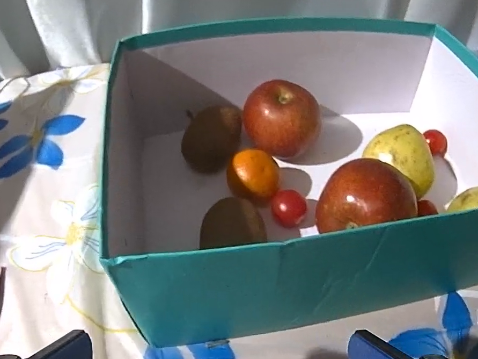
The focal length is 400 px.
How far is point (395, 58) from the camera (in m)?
0.319
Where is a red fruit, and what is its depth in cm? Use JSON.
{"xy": [281, 120], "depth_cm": 29.7}
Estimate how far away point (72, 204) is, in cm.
32.3
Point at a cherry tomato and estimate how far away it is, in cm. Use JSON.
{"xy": [287, 205], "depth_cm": 28.7}
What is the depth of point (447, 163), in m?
0.330
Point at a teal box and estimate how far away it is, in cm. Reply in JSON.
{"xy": [373, 76], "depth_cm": 33.5}
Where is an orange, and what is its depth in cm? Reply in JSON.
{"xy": [251, 171], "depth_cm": 28.6}
